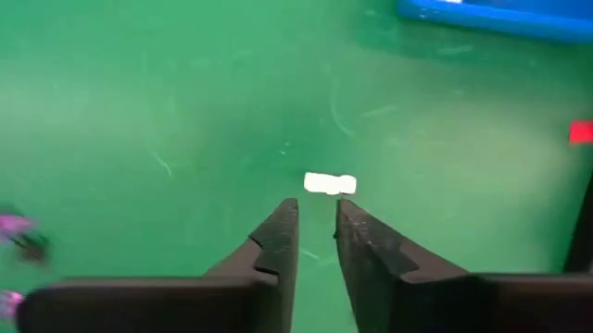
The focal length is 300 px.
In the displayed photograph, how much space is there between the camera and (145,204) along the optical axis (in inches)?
8.55

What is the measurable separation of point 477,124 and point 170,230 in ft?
0.756

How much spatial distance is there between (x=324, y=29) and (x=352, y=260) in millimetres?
160

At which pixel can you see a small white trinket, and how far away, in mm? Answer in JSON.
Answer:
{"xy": [330, 183], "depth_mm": 214}

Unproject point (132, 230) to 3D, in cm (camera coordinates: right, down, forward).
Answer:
(-12.0, 4.8, 22.1)

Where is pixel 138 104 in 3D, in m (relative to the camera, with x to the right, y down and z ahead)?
(-0.107, -0.041, 0.205)

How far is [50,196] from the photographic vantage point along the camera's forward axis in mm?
216

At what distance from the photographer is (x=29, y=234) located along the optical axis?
0.725 feet

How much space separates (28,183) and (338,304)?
0.244 metres

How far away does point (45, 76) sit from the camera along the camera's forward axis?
7.91 inches

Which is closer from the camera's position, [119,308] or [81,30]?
[119,308]

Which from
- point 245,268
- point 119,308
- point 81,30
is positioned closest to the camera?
point 119,308

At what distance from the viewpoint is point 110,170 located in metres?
0.213

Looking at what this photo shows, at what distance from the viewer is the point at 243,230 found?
0.221m

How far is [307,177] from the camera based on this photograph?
0.214 metres

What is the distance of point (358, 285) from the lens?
82 millimetres

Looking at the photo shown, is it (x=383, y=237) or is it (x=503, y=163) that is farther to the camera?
(x=503, y=163)

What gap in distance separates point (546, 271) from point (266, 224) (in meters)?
0.251
